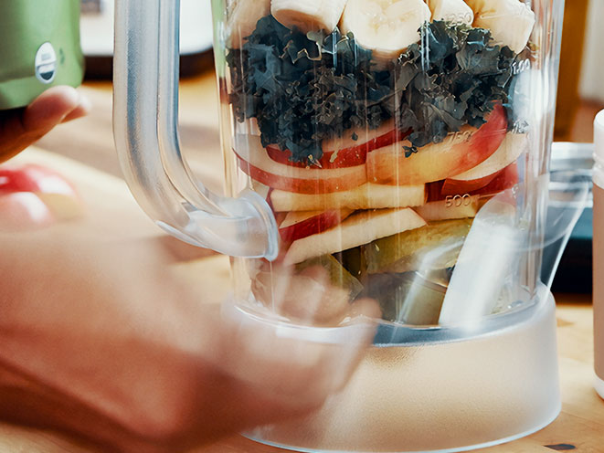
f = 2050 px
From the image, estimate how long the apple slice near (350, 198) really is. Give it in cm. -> 6.6
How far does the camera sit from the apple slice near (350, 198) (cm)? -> 86.4
